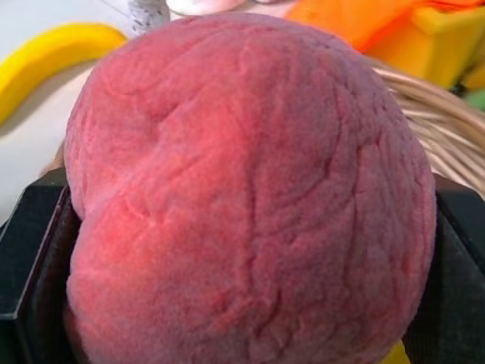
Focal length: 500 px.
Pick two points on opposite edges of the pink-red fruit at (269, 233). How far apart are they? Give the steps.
Physical size ≈ 4.9 cm
Edge pixels: (79, 233), (435, 233)
Size in pixels = 435 - 79 = 356 px
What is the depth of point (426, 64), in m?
0.341
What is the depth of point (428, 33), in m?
0.329
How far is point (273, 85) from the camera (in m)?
0.063
